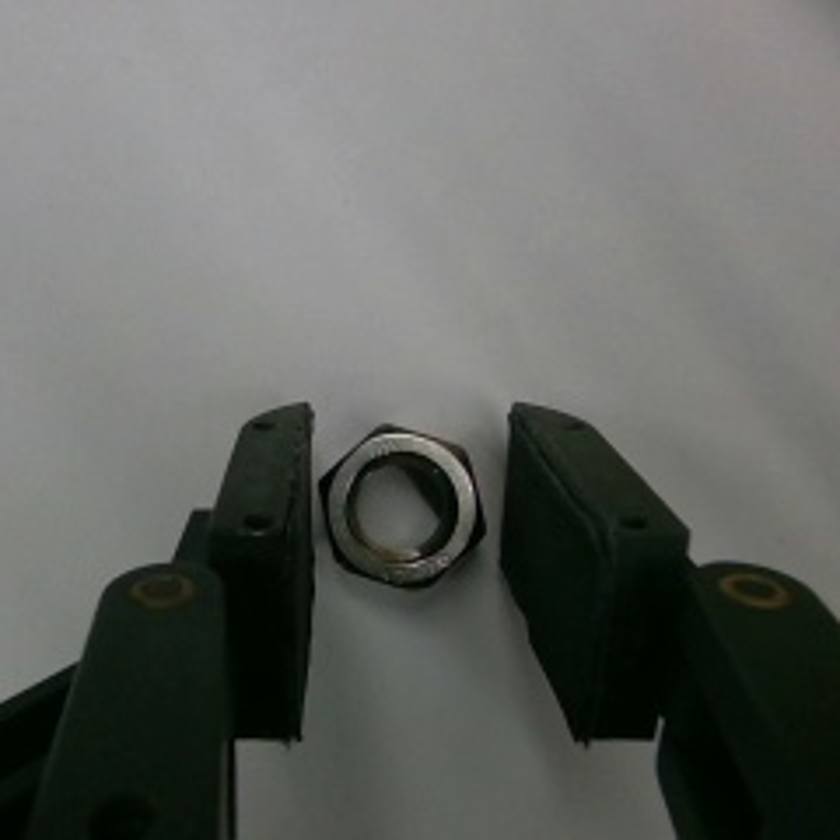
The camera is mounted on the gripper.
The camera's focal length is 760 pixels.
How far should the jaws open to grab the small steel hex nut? 19 millimeters
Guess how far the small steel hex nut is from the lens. I'd estimate 88 millimeters.
